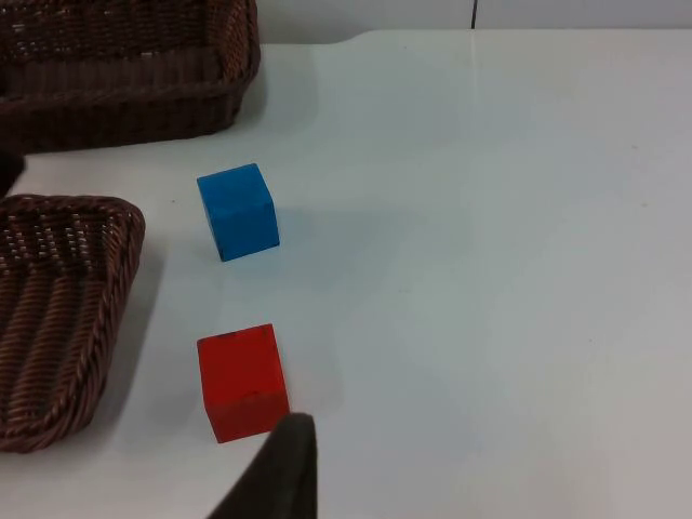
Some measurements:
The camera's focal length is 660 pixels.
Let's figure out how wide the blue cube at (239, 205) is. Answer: 4.7cm
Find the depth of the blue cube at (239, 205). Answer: 48.3cm
